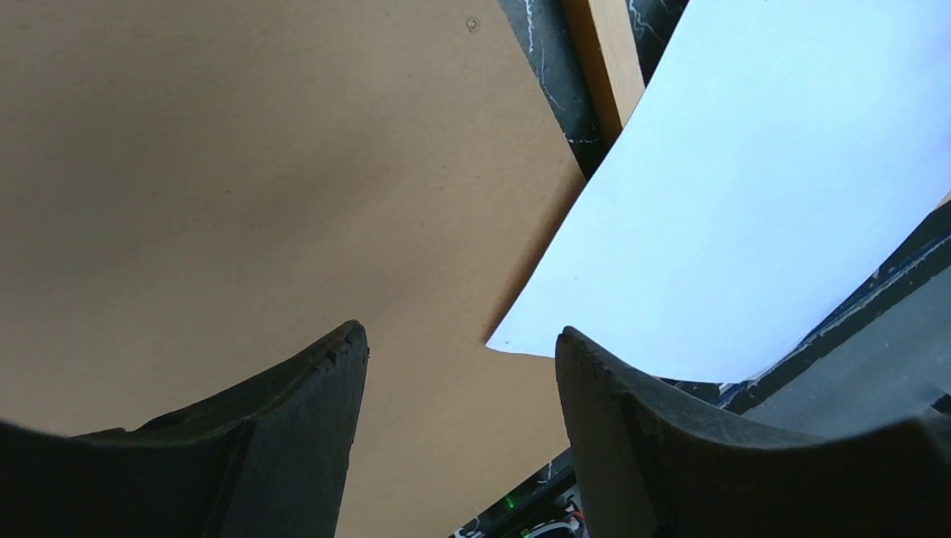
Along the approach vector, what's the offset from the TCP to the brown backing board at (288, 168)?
about 6.5 cm
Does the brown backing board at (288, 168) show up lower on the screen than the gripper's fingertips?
no
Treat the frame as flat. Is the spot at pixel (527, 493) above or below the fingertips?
below
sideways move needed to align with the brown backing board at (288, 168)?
6.5 cm to the left
